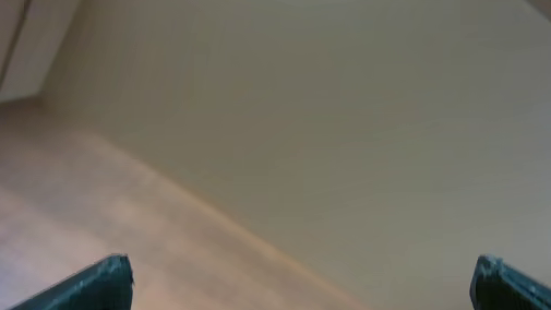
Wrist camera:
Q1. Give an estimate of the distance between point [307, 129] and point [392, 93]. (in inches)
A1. I get 7.6 in.

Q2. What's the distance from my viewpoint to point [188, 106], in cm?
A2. The camera is 79.9 cm from point [188, 106].

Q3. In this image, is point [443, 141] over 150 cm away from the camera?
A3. no

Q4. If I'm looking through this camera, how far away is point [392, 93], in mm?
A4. Roughly 698 mm from the viewpoint.

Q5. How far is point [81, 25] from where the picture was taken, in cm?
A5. It's 77.9 cm away.

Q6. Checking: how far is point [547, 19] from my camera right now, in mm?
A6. Roughly 590 mm from the viewpoint.

